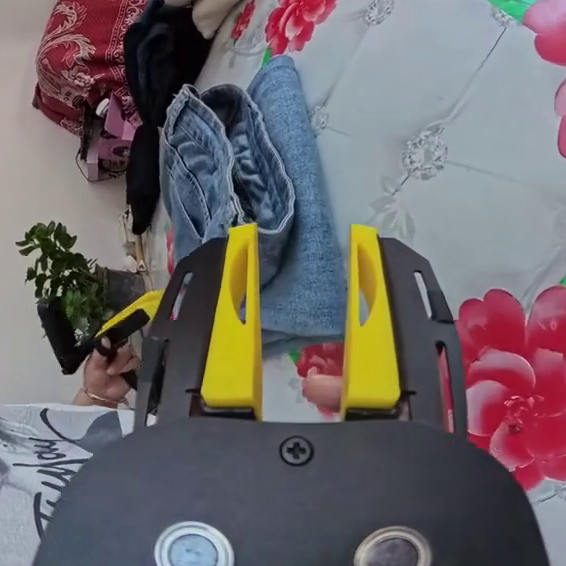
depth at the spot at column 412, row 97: 6.2 inches
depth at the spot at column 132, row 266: 48.7 inches
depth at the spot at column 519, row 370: 4.9 inches
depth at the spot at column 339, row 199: 8.9 inches
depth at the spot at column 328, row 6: 7.9 inches
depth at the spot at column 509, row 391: 5.1 inches
